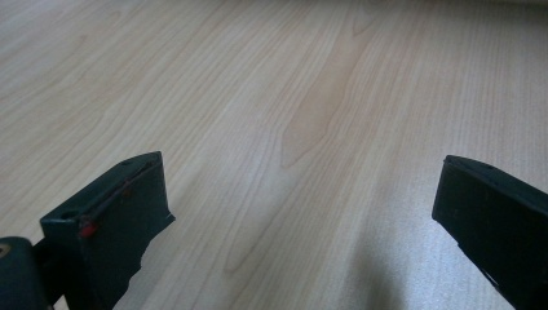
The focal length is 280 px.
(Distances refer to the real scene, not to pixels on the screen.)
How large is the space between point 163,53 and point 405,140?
0.189 meters

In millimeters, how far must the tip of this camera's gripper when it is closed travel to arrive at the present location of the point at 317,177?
35

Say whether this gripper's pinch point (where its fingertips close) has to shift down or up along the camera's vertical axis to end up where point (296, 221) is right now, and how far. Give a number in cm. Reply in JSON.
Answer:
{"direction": "down", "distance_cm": 2.4}

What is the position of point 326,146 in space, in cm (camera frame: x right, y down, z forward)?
(2.9, -0.5, 15.6)

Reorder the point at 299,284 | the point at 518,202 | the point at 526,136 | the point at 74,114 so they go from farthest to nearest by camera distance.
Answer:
the point at 74,114, the point at 526,136, the point at 299,284, the point at 518,202

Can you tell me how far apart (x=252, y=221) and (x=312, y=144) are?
0.055m

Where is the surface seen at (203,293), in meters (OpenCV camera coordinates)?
(-0.030, 0.059, 0.119)

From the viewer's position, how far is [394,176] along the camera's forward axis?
0.467 ft

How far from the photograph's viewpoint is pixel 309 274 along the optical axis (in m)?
0.119

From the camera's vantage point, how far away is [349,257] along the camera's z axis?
12.2 centimetres

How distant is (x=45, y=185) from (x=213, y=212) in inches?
4.06

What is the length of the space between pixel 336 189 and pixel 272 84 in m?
0.087

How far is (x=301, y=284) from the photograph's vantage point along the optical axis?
4.62 inches

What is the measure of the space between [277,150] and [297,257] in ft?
0.195

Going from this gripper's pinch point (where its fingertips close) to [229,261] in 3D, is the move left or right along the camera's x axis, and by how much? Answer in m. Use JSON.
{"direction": "left", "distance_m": 0.030}

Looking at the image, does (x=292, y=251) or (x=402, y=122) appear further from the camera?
(x=402, y=122)

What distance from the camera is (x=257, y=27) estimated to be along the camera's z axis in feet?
0.757

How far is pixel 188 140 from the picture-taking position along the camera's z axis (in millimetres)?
168

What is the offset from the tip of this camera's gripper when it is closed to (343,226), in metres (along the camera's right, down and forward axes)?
(0.022, 0.026, 0.016)

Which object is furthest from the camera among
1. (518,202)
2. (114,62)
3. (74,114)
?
(114,62)

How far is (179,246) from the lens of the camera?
0.432ft

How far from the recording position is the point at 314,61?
19.9 centimetres

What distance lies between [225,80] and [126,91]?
0.072 metres

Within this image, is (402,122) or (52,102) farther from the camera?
(52,102)

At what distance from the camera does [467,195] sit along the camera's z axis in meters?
0.081

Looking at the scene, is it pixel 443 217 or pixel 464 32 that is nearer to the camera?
pixel 443 217

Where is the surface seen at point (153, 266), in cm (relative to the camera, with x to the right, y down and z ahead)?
(-5.5, 5.1, 12.7)
